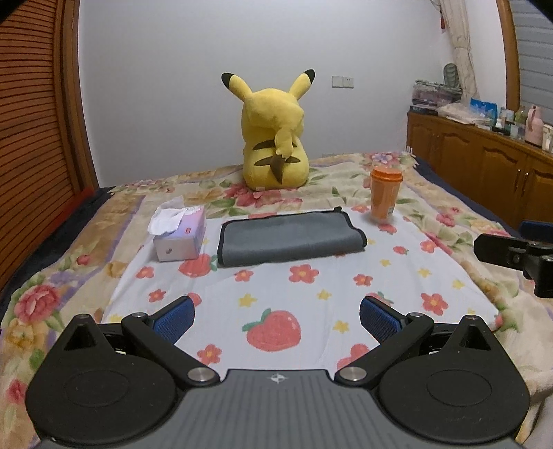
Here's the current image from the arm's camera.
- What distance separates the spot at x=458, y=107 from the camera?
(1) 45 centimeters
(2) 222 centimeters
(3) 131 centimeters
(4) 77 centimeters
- 3
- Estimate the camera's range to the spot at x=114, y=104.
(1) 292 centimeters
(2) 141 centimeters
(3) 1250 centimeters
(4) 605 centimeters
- 2
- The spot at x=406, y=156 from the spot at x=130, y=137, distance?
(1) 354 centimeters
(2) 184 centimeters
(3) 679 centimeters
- 2
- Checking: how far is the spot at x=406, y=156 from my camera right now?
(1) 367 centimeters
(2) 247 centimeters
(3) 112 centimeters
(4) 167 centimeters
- 3
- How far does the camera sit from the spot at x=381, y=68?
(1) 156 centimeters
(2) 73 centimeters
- 1
